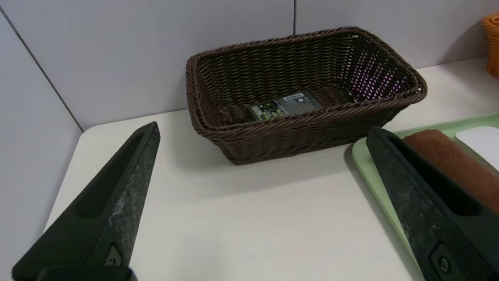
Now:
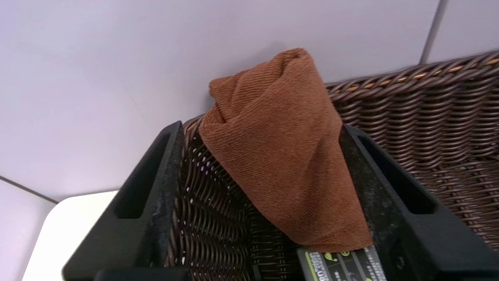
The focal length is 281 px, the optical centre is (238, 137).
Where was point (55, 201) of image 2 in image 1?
[82, 130]
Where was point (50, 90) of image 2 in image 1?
[125, 34]
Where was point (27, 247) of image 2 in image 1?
[69, 149]
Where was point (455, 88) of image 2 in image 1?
[306, 44]
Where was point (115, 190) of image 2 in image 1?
[130, 119]
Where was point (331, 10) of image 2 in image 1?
[256, 6]
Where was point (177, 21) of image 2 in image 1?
[195, 4]
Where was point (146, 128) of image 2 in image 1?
[166, 64]
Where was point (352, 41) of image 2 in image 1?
[265, 21]
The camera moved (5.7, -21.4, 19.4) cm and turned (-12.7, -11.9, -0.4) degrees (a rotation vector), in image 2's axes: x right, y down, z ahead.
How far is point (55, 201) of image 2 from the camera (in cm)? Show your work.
Match in image 1: (82, 130)
Lens distortion: small
Without the rotation = (82, 130) rotated by (12.7, 11.9, 0.4) degrees = (148, 69)
Disparity in y = 69 - 201 = -132 px
Pixels from centre = 69 - 137 = -68 px
Depth = (focal length * move down - pixels from centre * move ahead) / disparity = (281 * (-21.4) - (-68) * 19.4) / (-132) = (-6013.4 - (-1319.2)) / (-132) = -4694.2 / (-132) = 35.6 cm
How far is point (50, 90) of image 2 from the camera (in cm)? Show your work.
Match in image 1: (125, 34)
Lens distortion: small
Without the rotation = (125, 34) rotated by (12.7, 11.9, 0.4) degrees = (181, -36)
Disparity in x = 181 - 50 = 131 px
Pixels from centre = 181 - 238 = -57 px
Depth = (focal length * move right - pixels from centre * move ahead) / disparity = (281 * 5.7 - (-57) * 19.4) / 131 = (1601.7 - (-1105.8)) / 131 = 2707.5 / 131 = 20.7 cm
